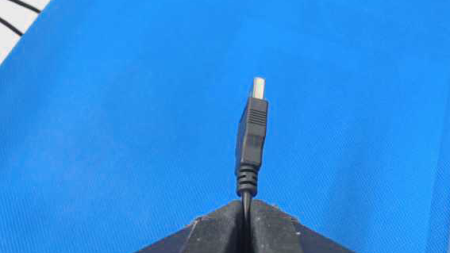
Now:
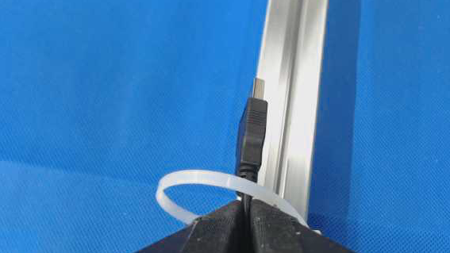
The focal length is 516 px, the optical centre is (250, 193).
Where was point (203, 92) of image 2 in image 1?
out of view
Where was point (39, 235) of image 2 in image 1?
out of view
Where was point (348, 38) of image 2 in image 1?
out of view
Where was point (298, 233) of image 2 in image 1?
on the gripper
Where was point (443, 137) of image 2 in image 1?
out of view
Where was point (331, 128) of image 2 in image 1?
out of view
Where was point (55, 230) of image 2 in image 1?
out of view
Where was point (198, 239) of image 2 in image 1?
on the gripper
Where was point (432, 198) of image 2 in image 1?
out of view
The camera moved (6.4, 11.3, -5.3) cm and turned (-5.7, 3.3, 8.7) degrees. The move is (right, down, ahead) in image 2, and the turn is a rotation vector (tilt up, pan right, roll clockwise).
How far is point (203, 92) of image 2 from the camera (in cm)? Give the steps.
In image 1: out of view, so can't triangulate
Depth ≈ 26.2 cm
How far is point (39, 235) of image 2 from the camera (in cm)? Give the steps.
In image 1: out of view, so can't triangulate
Depth ≈ 22.6 cm
